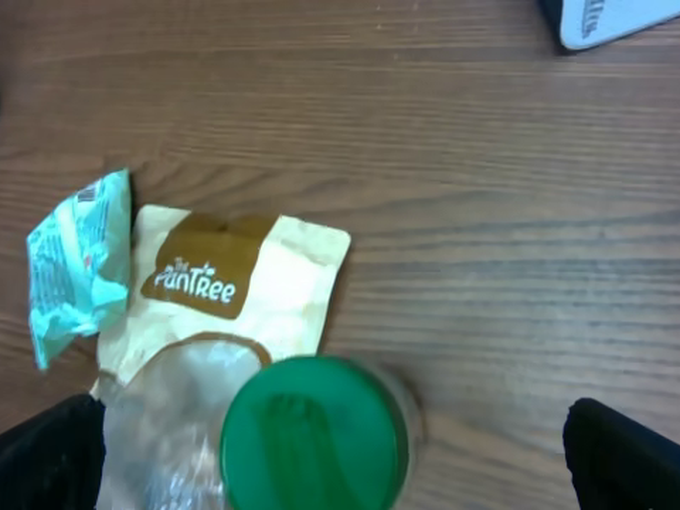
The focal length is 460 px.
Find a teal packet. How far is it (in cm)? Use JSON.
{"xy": [77, 245], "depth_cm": 26.5}
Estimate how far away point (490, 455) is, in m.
0.217
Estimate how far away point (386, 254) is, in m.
0.257
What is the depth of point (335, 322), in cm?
25.4
